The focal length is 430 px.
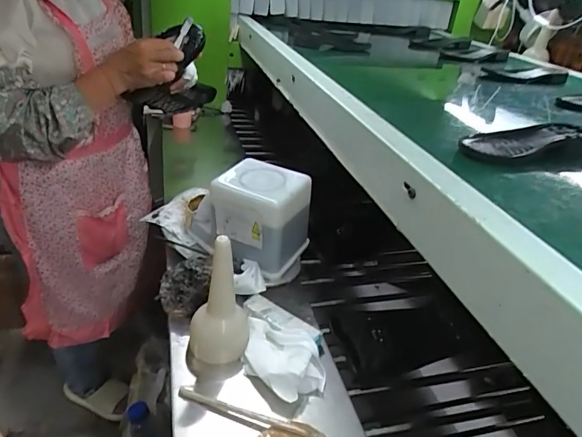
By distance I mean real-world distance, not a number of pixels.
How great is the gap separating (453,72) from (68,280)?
1.65 meters

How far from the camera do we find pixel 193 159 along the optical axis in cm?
180.2

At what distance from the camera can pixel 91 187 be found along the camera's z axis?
34.98 inches

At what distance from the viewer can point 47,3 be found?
2.351 feet

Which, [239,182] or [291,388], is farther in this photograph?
[239,182]

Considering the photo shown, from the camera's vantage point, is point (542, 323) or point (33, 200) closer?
point (542, 323)

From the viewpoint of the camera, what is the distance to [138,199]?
100.2 centimetres

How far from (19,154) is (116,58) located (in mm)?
228

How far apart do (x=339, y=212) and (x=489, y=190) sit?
0.47 m

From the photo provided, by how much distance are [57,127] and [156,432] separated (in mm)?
613

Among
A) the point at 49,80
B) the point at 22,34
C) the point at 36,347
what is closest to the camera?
the point at 22,34

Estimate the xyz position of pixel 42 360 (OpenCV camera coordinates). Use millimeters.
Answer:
(-749, 427, 1303)

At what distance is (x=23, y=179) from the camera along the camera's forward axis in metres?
0.81

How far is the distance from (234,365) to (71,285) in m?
0.50

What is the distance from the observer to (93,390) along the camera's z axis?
1314 mm

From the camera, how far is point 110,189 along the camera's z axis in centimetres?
92.4

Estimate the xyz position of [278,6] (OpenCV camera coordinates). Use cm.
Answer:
(-4.4, -72.6, 145.4)

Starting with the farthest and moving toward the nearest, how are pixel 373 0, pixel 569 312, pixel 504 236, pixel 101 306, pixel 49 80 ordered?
pixel 373 0 → pixel 101 306 → pixel 49 80 → pixel 504 236 → pixel 569 312

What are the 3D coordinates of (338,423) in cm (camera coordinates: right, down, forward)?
(6.5, 28.1, 60.9)

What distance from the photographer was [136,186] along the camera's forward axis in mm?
985

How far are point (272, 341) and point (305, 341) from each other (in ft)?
0.17

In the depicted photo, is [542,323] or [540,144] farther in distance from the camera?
[540,144]

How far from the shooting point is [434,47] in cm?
152.5
